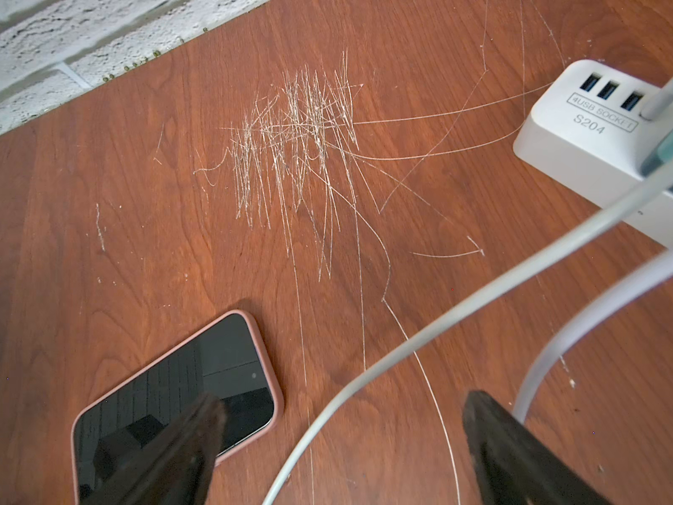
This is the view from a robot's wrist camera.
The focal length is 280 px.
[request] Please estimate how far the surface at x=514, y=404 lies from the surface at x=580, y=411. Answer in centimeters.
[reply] Just about 3.0cm.
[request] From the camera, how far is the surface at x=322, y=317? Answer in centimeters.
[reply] Approximately 18.8cm.
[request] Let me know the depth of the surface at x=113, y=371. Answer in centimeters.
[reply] It's roughly 22.1cm from the lens.
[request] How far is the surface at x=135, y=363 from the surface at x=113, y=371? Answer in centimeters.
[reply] Somewhere around 2.0cm.
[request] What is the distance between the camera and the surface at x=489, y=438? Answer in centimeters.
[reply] Around 8.1cm.
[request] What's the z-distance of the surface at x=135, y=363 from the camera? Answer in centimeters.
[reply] About 21.8cm.
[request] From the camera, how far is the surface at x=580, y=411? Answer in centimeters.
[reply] That's 13.8cm.
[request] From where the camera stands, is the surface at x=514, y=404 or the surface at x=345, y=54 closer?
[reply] It's the surface at x=514, y=404.
